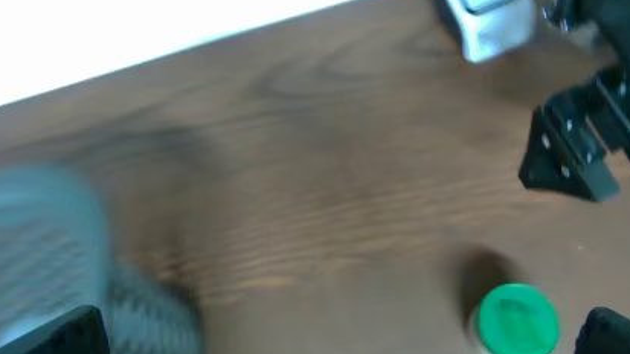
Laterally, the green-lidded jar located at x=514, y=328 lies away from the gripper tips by 14.7 cm to the right.
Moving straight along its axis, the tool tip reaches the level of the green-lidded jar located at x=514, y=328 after 23.7 cm.
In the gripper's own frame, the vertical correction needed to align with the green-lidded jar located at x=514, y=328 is 23.5 cm down.
